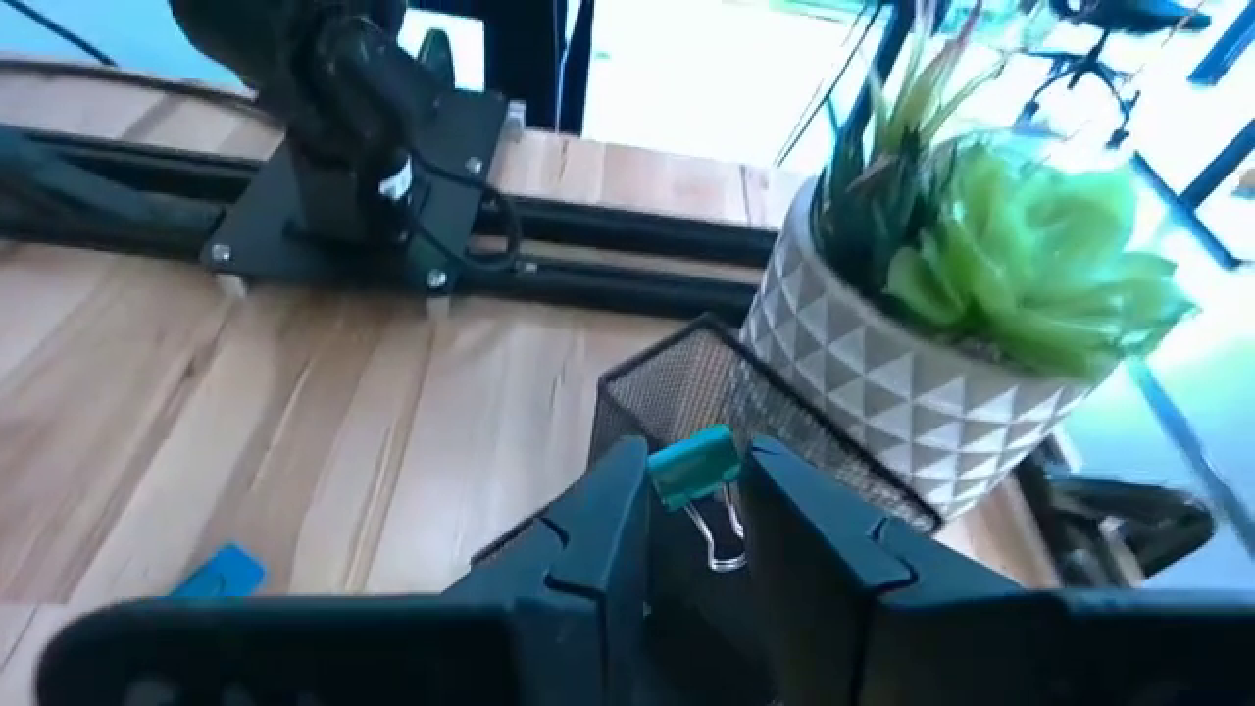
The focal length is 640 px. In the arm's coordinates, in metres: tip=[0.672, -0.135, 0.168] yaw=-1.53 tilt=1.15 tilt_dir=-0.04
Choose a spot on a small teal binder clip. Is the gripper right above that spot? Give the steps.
Small teal binder clip: at (691, 461)
Spot straight below the gripper: (702, 463)
Error right in the image ≈ -0.003 m
Error up in the image ≈ -0.001 m
Image right, in the arm's axes = (cos(yaw), sin(yaw)) = (cos(-1.53), sin(-1.53)) = (0.041, -0.999)
Image up, in the arm's axes = (-sin(yaw), cos(yaw)) = (0.999, 0.041)
Move = error right × image right + error up × image up = -0.003 × (0.041, -0.999) + (-0.001) × (0.999, 0.041) = (-0.001, 0.003) m
Target = tip + move = (0.672, -0.135) + (-0.001, 0.003) = (0.671, -0.132) m
Length of the move = √((-0.001)² + 0.003²) = 0.003 m
Lined up (within 0.02 m)? 0.003 < 0.02, so yes
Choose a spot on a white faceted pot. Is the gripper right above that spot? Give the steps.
White faceted pot: at (942, 373)
Spot straight below the gripper: (702, 463)
Error right in the image ≈ 0.092 m
Error up in the image ≈ 0.074 m
Image right, in the arm's axes = (cos(yaw), sin(yaw)) = (cos(-1.53), sin(-1.53)) = (0.041, -0.999)
Image up, in the arm's axes = (-sin(yaw), cos(yaw)) = (0.999, 0.041)
Move = error right × image right + error up × image up = 0.092 × (0.041, -0.999) + 0.074 × (0.999, 0.041) = (0.078, -0.089) m
Target = tip + move = (0.672, -0.135) + (0.078, -0.089) = (0.750, -0.224) m
Length of the move = √(0.078² + (-0.089)²) = 0.118 m
Lined up (within 0.02 m)? 0.118 ≥ 0.02, so no
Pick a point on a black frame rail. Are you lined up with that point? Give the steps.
Black frame rail: at (608, 287)
Spot straight below the gripper: (702, 463)
Error right in the image ≈ -0.005 m
Error up in the image ≈ 0.212 m
Image right, in the arm's axes = (cos(yaw), sin(yaw)) = (cos(-1.53), sin(-1.53)) = (0.041, -0.999)
Image up, in the arm's axes = (-sin(yaw), cos(yaw)) = (0.999, 0.041)
Move = error right × image right + error up × image up = -0.005 × (0.041, -0.999) + 0.212 × (0.999, 0.041) = (0.212, 0.014) m
Target = tip + move = (0.672, -0.135) + (0.212, 0.014) = (0.884, -0.121) m
Length of the move = √(0.212² + 0.014²) = 0.212 m
Lined up (within 0.02 m)? 0.212 ≥ 0.02, so no
